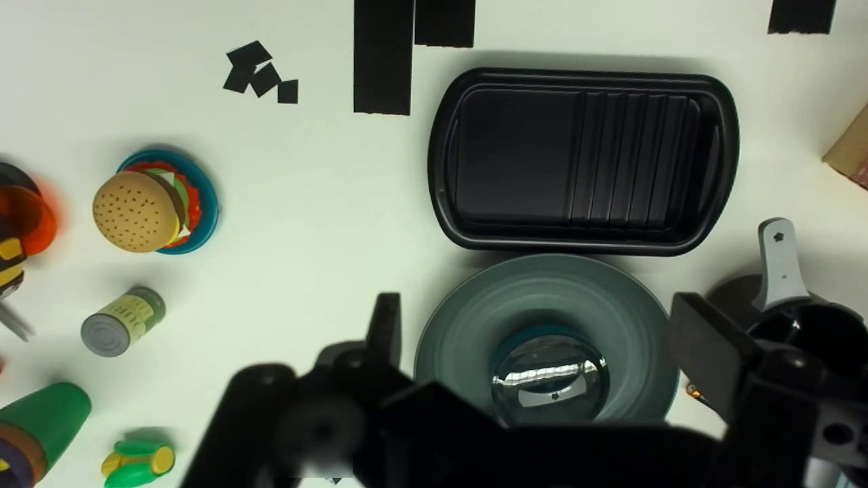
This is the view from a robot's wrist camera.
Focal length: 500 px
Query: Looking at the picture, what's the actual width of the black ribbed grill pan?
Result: 15.4cm
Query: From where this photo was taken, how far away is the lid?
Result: 46.5cm.
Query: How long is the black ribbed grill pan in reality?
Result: Roughly 25.7cm at its longest.
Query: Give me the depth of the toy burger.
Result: Roughly 40.7cm from the viewpoint.
